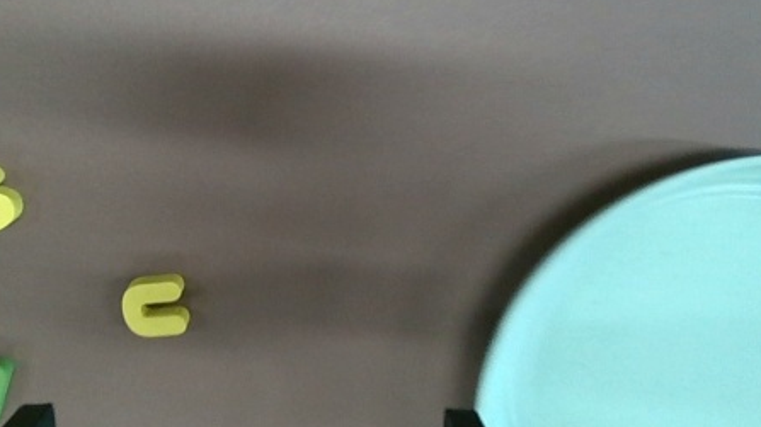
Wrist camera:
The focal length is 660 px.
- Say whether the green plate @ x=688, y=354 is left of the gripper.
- no
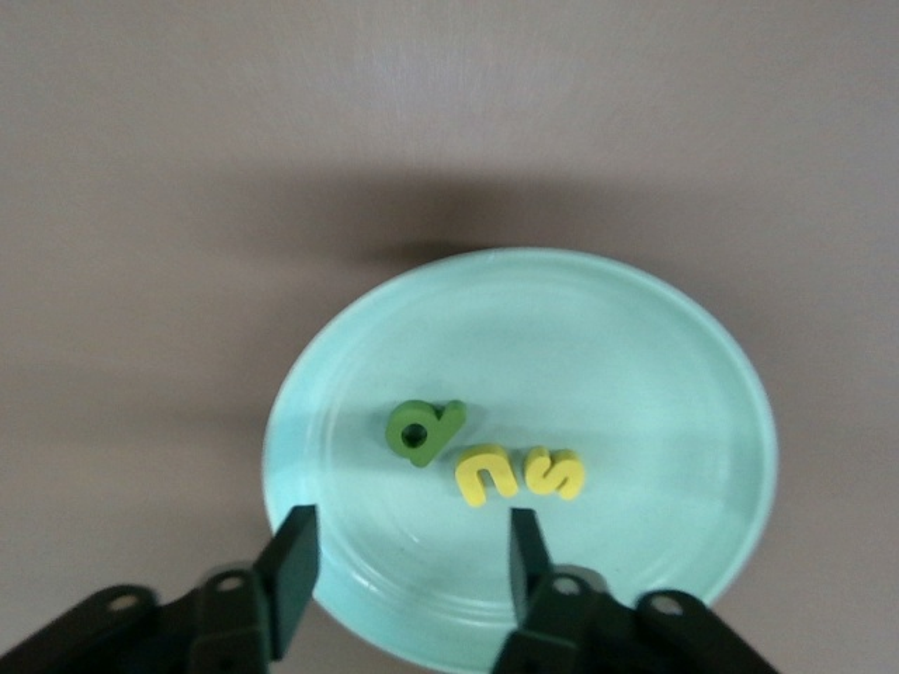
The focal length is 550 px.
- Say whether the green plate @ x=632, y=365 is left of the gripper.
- no
